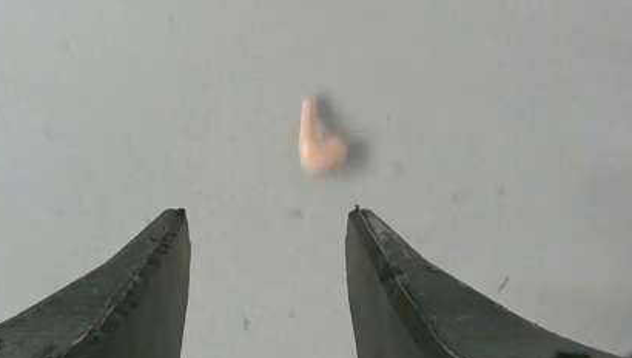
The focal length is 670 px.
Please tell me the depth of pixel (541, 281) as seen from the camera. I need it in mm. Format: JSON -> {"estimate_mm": 269}
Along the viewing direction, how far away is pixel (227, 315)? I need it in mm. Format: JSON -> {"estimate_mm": 269}
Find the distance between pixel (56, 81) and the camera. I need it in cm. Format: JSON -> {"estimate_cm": 27.2}
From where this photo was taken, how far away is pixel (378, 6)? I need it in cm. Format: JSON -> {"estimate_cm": 27.3}
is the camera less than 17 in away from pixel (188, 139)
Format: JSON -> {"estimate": true}
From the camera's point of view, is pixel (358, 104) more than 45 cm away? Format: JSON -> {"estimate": false}
